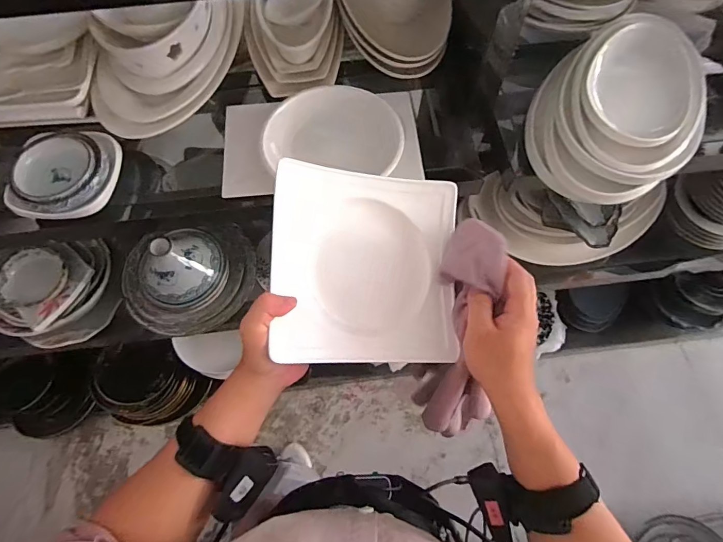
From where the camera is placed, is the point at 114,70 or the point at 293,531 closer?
the point at 293,531

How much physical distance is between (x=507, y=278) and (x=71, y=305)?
0.977m

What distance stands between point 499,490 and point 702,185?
1.030 meters

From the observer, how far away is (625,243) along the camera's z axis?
105.2cm

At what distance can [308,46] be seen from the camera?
789 mm

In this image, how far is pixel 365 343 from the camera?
0.425 meters

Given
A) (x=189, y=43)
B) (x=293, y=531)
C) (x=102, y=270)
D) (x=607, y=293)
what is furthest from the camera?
(x=607, y=293)

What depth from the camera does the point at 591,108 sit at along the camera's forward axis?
684 millimetres

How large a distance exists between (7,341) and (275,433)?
86.3 cm

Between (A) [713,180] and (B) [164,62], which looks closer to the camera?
(B) [164,62]

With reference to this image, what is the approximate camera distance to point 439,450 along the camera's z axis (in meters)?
1.433

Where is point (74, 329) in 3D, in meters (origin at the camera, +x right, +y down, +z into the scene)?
(-0.689, 0.142, 0.981)

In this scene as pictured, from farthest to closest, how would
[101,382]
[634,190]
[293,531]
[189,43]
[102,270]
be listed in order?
1. [101,382]
2. [102,270]
3. [189,43]
4. [634,190]
5. [293,531]

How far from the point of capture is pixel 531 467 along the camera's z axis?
386 millimetres

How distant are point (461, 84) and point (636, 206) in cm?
56.0

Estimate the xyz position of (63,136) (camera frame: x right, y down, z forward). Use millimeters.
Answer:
(-529, -238, 725)

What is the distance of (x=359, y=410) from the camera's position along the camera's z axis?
1.524 m

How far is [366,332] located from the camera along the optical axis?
432mm

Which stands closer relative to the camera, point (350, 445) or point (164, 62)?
point (164, 62)

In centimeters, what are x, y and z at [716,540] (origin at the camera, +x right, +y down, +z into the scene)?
(98.0, 74.5, 113.5)

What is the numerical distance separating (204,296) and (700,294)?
1529 mm

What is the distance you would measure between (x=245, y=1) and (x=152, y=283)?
0.626m

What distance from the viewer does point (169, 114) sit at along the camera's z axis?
759mm
